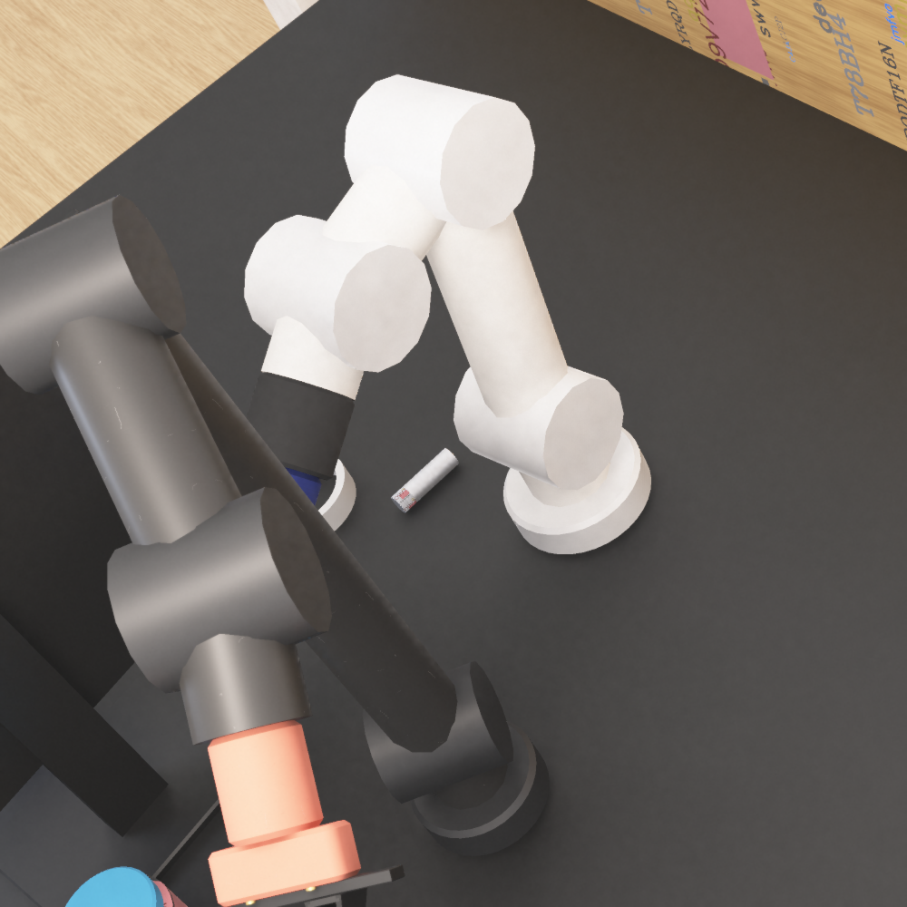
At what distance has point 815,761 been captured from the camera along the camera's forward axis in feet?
4.15

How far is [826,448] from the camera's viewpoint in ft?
4.73

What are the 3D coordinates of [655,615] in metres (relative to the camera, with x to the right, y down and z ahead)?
(0.156, 0.125, 1.403)

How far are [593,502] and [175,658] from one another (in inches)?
25.24

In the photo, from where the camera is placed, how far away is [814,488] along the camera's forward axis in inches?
55.92

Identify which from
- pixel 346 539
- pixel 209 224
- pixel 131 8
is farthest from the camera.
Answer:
pixel 131 8

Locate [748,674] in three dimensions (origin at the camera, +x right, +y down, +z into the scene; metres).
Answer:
(0.217, 0.162, 1.334)

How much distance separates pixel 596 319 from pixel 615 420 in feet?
0.78

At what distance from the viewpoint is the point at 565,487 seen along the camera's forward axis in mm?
1408

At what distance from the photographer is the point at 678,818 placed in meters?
1.28

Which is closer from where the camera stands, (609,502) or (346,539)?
(609,502)

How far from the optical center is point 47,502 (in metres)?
1.34

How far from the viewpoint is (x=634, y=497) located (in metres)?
1.46

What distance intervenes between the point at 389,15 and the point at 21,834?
3.505 ft

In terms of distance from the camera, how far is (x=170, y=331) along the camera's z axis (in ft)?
3.04

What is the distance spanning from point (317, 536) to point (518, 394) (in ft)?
1.07

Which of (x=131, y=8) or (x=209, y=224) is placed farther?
(x=131, y=8)
